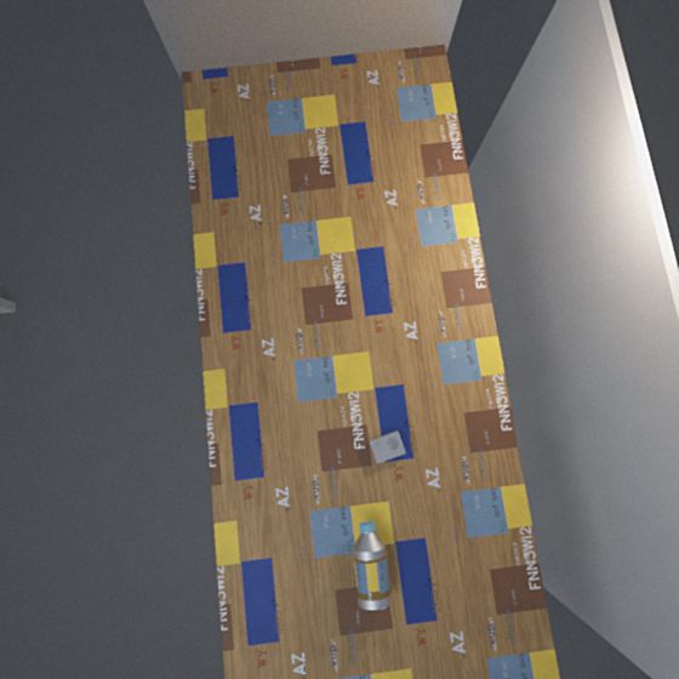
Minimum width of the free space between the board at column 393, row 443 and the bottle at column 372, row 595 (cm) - 11cm
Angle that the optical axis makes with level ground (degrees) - 80°
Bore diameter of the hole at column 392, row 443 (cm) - 2cm
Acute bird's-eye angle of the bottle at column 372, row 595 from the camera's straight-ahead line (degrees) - 6°
